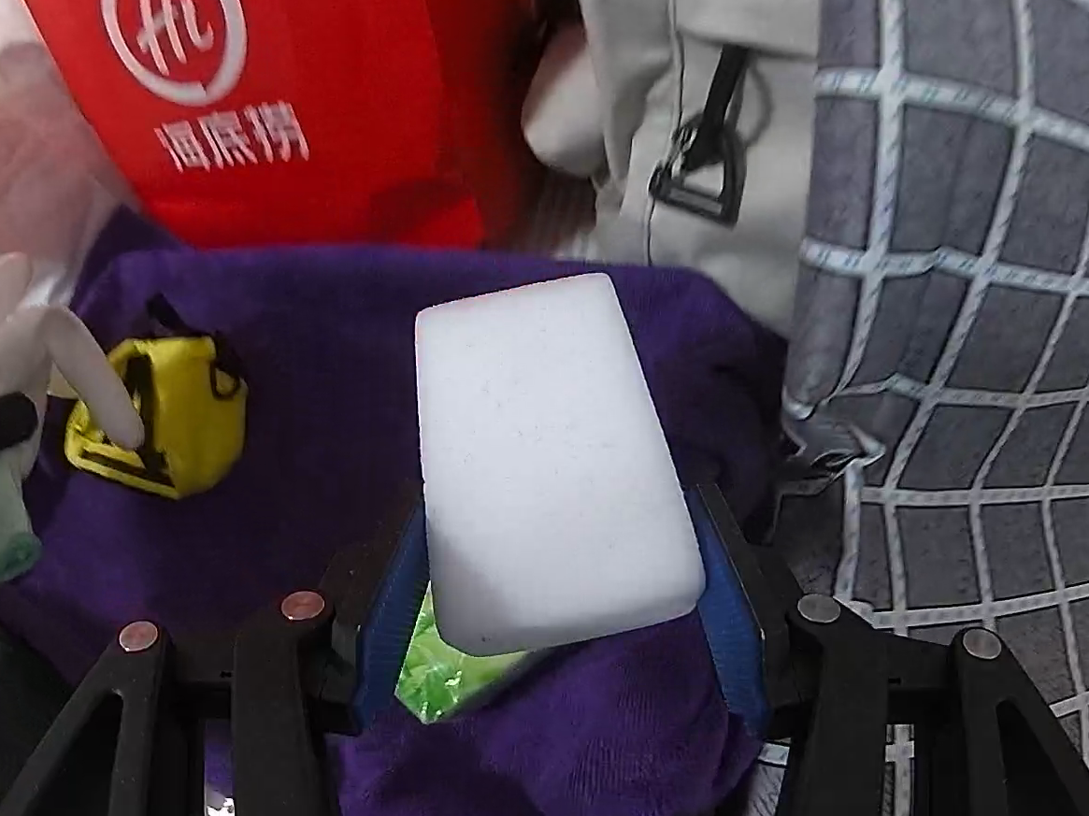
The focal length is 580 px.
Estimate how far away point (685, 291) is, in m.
0.205
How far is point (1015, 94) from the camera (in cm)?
9.7
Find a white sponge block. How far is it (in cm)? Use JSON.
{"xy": [561, 533], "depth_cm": 10.4}
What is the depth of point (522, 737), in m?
0.133
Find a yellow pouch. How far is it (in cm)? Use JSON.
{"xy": [187, 385], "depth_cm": 20.5}
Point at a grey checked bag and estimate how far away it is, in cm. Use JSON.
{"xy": [1044, 247], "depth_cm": 11.5}
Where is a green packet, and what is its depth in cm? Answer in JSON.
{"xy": [442, 680], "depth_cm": 14.3}
